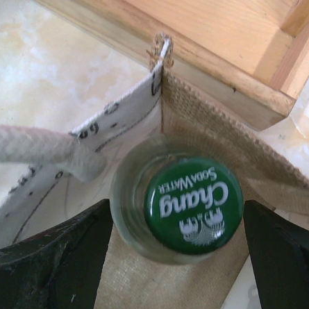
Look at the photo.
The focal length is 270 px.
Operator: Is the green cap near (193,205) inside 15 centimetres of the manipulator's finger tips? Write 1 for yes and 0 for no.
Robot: 1
